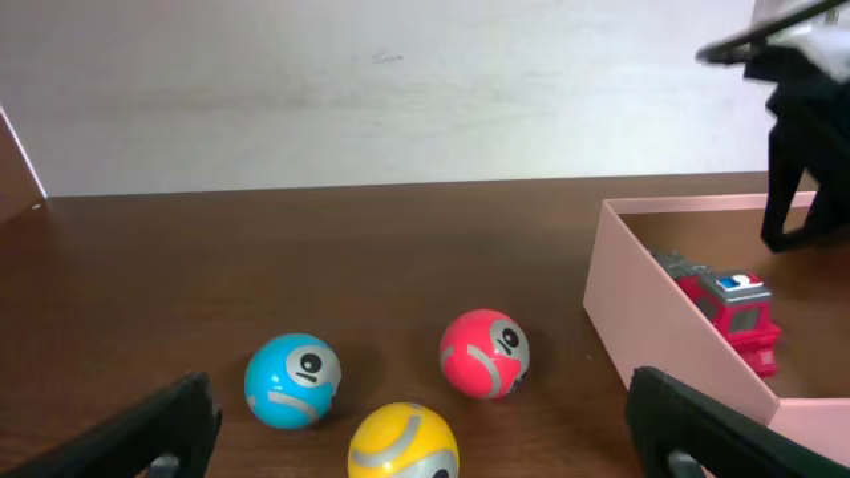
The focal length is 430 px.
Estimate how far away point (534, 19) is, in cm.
51.9
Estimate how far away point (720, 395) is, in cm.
20.0
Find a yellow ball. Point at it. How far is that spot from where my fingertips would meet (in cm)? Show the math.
Where the fingertips would meet: at (422, 392), depth ~ 9.5 cm
Yellow ball: at (403, 446), depth ~ 20.8 cm
Forward = object depth - fingertip depth = 20.8 - 9.5 = 11.3 cm
Right of the fingertips ~ -1.0 cm
Down from the fingertips ~ 6.7 cm
Distance = sqrt(forward**2 + right**2 + down**2) = sqrt(11.3**2 + (-1.0)**2 + 6.7**2) = 13.2 cm
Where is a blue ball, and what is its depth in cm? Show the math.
Position in the image: (294, 376)
Opposite edges: (292, 333), (292, 428)
Size in the image = 428 - 333 = 95 px
True size ~ 5.5 cm
Distance from the camera = focal length * true size / size in the image = 430 * 5.5 / 95 = 24.9 cm
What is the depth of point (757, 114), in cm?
57.9
